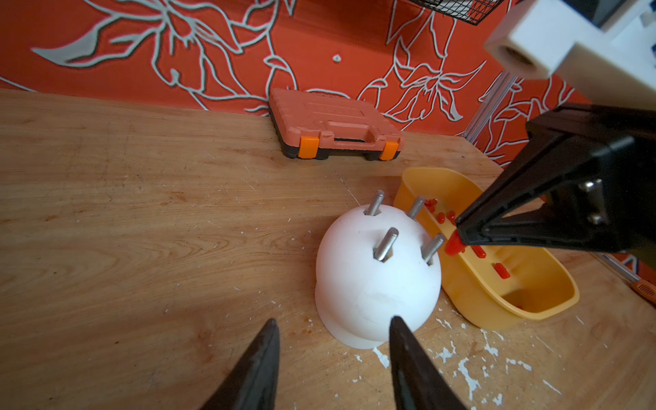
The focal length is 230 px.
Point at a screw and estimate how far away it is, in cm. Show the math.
Pixel: (383, 248)
Endpoints: (376, 259), (396, 228)
Span in pixels = √((396 − 376)² + (259 − 228)²) = 37 px
Physical span ≈ 2.7 cm
Depth = focal length × physical span / span in pixels = 230 × 2.7 / 37 = 16.8 cm
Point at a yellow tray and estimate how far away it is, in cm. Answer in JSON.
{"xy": [495, 302], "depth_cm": 24.1}
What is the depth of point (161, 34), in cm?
40.0
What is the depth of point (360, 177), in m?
0.449
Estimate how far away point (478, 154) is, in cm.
71.8
